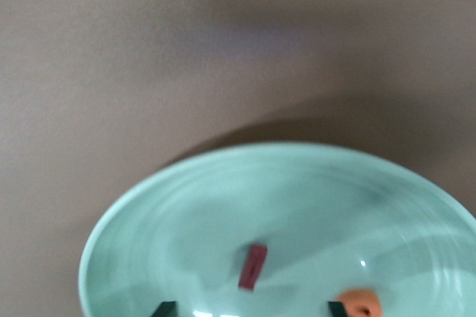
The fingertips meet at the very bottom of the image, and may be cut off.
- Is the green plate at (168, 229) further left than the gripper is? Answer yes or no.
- yes
